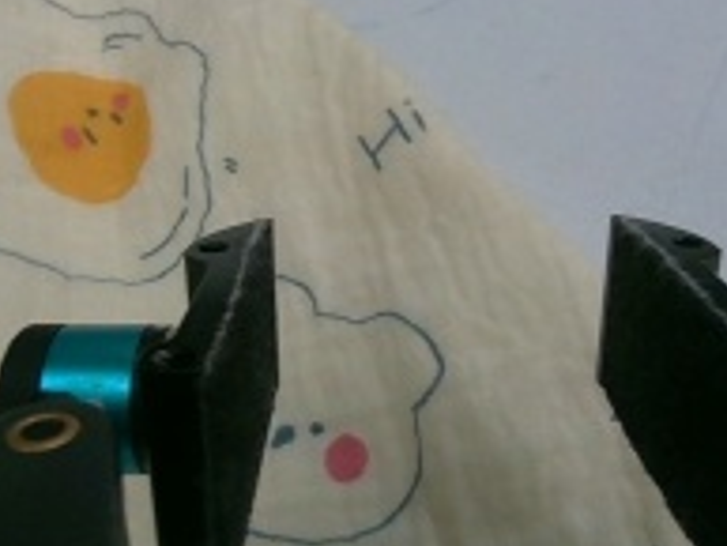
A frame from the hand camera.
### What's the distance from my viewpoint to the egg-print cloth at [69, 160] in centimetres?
About 16.9 centimeters.

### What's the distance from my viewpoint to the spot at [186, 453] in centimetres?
About 7.0 centimeters.

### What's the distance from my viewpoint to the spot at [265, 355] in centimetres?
About 9.5 centimeters.

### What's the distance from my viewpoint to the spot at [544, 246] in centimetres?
About 13.5 centimeters.

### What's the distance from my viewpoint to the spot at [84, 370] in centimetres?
About 7.4 centimeters.

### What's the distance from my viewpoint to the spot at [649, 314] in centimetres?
About 8.8 centimeters.

